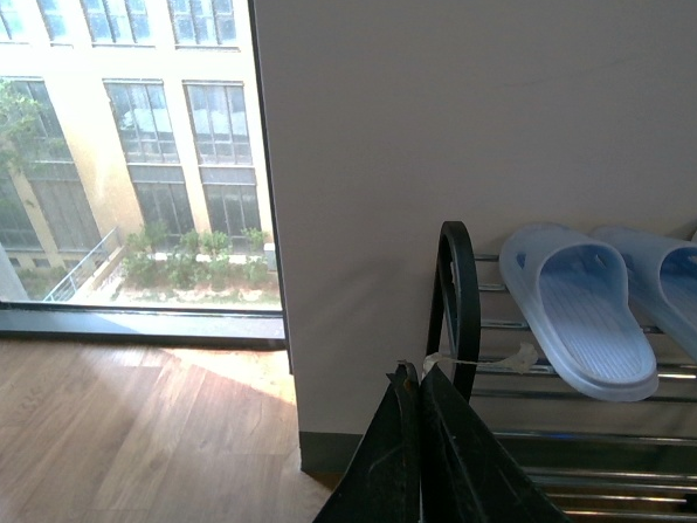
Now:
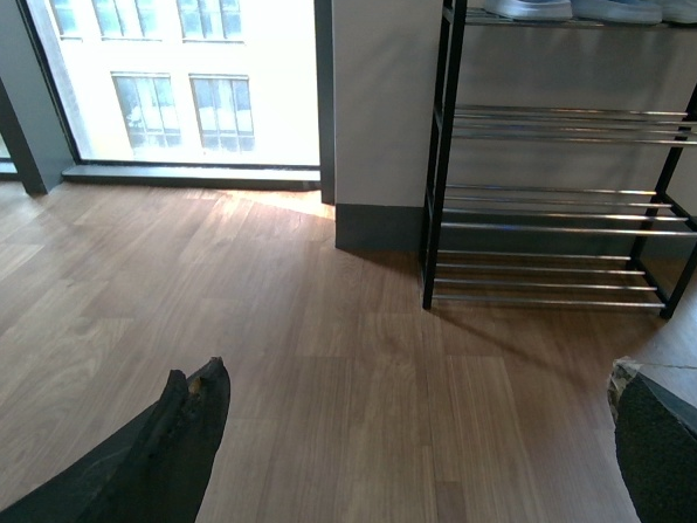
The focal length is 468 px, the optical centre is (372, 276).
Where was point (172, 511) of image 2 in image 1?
on the gripper
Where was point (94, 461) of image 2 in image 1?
on the gripper
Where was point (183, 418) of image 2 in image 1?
on the gripper
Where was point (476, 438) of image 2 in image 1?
hidden
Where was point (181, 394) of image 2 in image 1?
on the gripper
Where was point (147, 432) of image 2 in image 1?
on the gripper
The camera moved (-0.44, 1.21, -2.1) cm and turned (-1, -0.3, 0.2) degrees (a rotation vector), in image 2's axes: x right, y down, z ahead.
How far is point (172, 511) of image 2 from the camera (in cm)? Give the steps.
Match in image 1: it moves with the camera, so can't triangulate
Estimated depth ≈ 7.7 cm
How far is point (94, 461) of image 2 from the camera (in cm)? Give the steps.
Match in image 1: it moves with the camera, so can't triangulate
Estimated depth ≈ 6.7 cm
